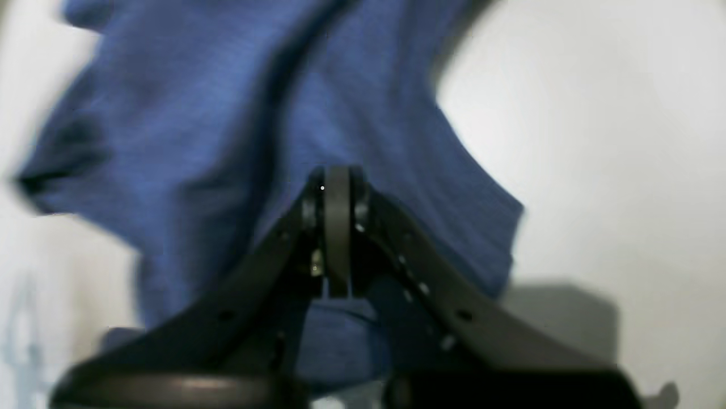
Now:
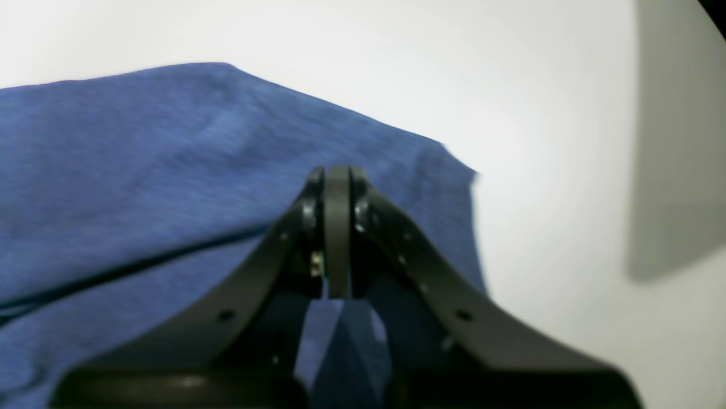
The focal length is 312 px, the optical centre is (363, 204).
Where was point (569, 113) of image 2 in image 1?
out of view
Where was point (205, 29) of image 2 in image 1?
out of view
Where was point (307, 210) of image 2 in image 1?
on the gripper
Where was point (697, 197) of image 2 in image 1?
out of view
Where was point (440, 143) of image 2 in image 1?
out of view
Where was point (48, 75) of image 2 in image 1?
out of view
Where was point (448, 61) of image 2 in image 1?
out of view
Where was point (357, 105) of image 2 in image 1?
out of view
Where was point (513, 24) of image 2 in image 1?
out of view
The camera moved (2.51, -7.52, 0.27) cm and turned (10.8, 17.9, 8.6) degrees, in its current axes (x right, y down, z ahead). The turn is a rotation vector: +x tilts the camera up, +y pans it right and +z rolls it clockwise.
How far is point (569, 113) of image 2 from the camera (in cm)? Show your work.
Match in image 1: out of view, so can't triangulate
Depth by eye ≈ 17.9 cm
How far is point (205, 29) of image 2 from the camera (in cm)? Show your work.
Match in image 1: out of view, so can't triangulate
Depth by eye ≈ 21.7 cm
